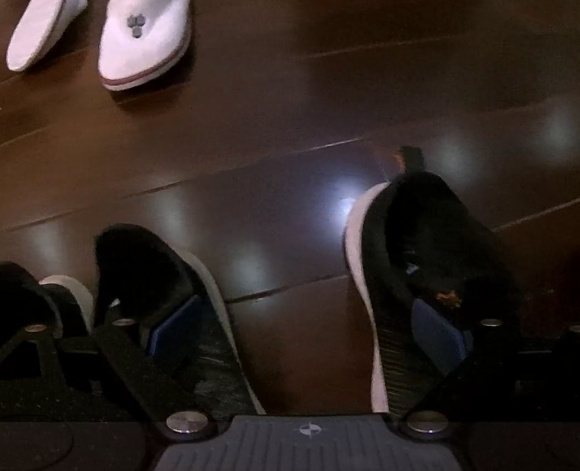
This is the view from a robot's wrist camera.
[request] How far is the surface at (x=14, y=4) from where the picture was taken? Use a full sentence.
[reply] The depth of the surface at (x=14, y=4) is 50.8cm.
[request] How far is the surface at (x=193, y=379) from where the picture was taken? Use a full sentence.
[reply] The depth of the surface at (x=193, y=379) is 24.3cm.
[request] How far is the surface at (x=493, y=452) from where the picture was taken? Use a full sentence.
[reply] The depth of the surface at (x=493, y=452) is 5.3cm.
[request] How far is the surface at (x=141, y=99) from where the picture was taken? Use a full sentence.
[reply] The depth of the surface at (x=141, y=99) is 40.4cm.
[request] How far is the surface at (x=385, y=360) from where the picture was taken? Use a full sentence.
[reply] The depth of the surface at (x=385, y=360) is 26.7cm.
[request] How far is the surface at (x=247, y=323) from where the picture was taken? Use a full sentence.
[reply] The depth of the surface at (x=247, y=323) is 31.8cm.
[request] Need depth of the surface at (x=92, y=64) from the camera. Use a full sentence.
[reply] The scene depth at the surface at (x=92, y=64) is 43.0cm.
